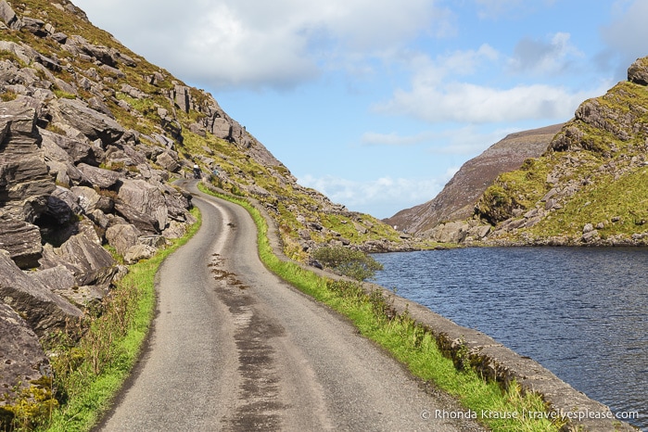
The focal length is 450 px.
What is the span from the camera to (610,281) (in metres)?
45.7

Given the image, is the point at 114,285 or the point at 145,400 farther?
the point at 114,285

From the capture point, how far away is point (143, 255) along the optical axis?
3284 centimetres

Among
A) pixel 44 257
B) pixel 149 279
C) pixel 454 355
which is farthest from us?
pixel 149 279

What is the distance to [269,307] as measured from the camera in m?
19.5

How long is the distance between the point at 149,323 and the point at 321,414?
10465mm

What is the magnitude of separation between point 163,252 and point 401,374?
1066 inches

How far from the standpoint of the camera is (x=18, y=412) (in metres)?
8.80

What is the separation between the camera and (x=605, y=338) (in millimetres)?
25656

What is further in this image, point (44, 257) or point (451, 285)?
point (451, 285)

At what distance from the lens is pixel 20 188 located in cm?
2120

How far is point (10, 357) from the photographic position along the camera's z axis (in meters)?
10.1

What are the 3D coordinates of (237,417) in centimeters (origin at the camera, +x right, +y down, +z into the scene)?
(-180, 422, 936)

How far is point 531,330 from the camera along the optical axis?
28.6 metres

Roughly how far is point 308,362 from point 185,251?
25141 mm

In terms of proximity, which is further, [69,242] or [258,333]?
[69,242]

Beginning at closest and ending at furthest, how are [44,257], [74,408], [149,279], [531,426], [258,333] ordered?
[531,426] < [74,408] < [258,333] < [44,257] < [149,279]

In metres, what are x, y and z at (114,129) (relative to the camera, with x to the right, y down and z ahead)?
(-21.24, -8.79, 45.38)

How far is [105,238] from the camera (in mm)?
32562

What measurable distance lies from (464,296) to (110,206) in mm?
32388

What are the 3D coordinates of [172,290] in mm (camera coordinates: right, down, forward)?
(-7855, 3879, 23266)

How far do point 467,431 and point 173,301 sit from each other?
15663 mm

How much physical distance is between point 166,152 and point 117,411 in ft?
231
